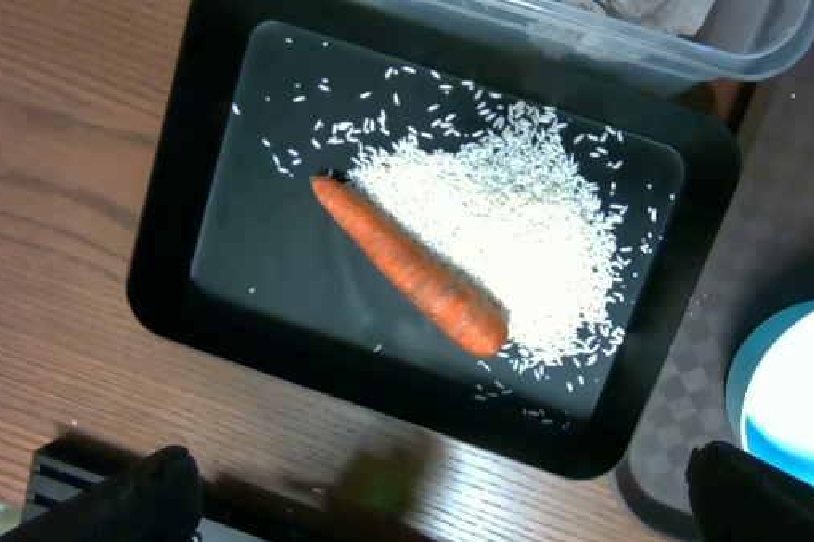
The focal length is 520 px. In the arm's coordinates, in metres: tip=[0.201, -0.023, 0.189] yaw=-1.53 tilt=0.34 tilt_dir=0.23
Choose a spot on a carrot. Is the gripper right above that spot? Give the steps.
Carrot: pixel (445, 296)
Where the gripper would land: (461, 315)
Error right in the image: about -0.009 m
Error up in the image: about 0.010 m
Image right, in the arm's axes = (cos(yaw), sin(yaw)) = (cos(-1.53), sin(-1.53)) = (0.041, -0.999)
Image up, in the arm's axes = (-sin(yaw), cos(yaw)) = (0.999, 0.041)
Move = error right * image right + error up * image up = -0.009 * (0.041, -0.999) + 0.010 * (0.999, 0.041) = (0.010, 0.009) m
New position = tip + move = (0.201, -0.023) + (0.010, 0.009) = (0.211, -0.014) m
Distance to move = sqrt(0.010^2 + 0.009^2) = 0.013 m
Lined up (within 0.02 m)? 0.013 < 0.02, so yes
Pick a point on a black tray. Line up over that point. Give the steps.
Black tray: pixel (282, 328)
Where the gripper would land: (461, 315)
Error right in the image: about -0.106 m
Error up in the image: about -0.015 m
Image right, in the arm's axes = (cos(yaw), sin(yaw)) = (cos(-1.53), sin(-1.53)) = (0.041, -0.999)
Image up, in the arm's axes = (-sin(yaw), cos(yaw)) = (0.999, 0.041)
Move = error right * image right + error up * image up = -0.106 * (0.041, -0.999) + (-0.015) * (0.999, 0.041) = (-0.019, 0.105) m
New position = tip + move = (0.201, -0.023) + (-0.019, 0.105) = (0.182, 0.082) m
Distance to move = sqrt((-0.019)^2 + 0.105^2) = 0.107 m
Lined up before moving (within 0.02 m)? 0.107 >= 0.02, so no
